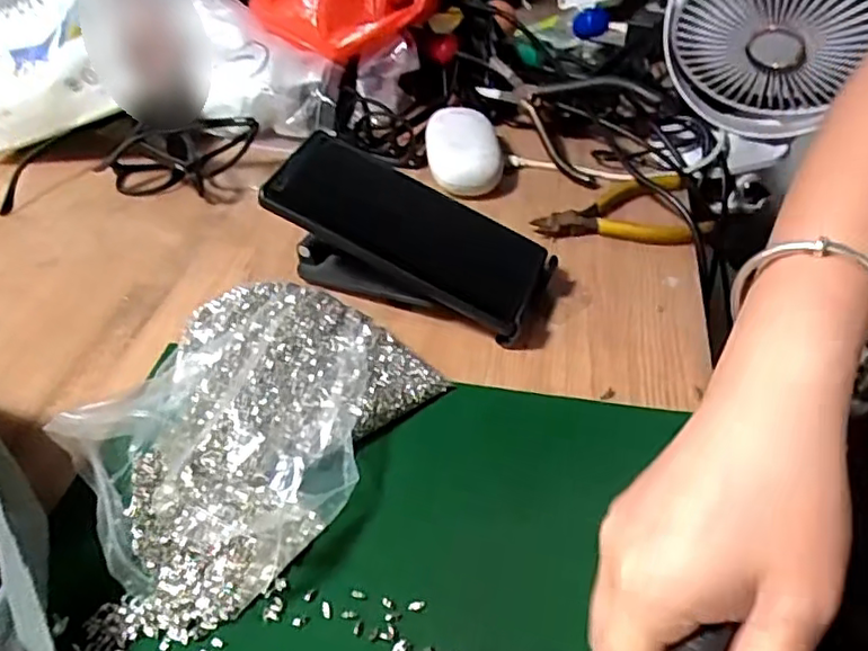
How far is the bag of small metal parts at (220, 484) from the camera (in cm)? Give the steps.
Edge pixels: (101, 626), (438, 374)
Actual span across the line of sight: about 20.4 cm
Span in pixels = sqrt((438 - 101)^2 + (626 - 374)^2) = 421 px
Focal length: about 690 px
Depth = focal length * actual span / span in pixels = 690 * 20.4 / 421 = 33.4 cm
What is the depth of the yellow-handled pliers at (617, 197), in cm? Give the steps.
Edge pixels: (542, 235), (684, 223)
Actual span across the line of sight: about 10.0 cm
Span in pixels = sqrt((684 - 542)^2 + (235 - 223)^2) = 143 px
Depth = focal length * actual span / span in pixels = 690 * 10.0 / 143 = 48.3 cm
